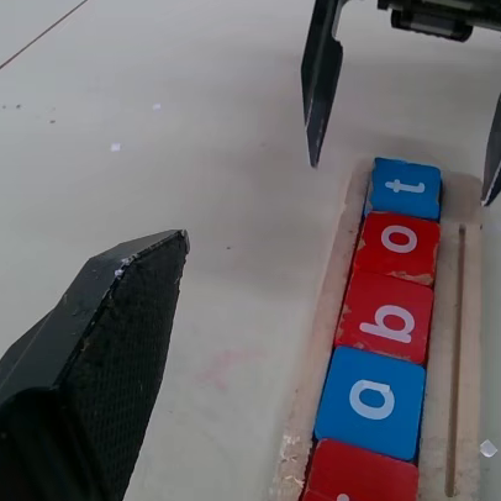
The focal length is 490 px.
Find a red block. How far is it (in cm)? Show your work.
Position in the image: (358, 485)
Endpoints: (309, 473), (417, 473)
Size in pixels = 417 - 309 = 108 px
Real size: about 3.2 cm
Distance = focal length * real size / size in pixels = 490 * 3.2 / 108 = 14.5 cm
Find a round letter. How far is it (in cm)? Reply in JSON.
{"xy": [370, 400], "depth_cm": 15.5}
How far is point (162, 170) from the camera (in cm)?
23.2
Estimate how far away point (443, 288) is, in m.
0.19
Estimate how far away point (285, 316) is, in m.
0.18
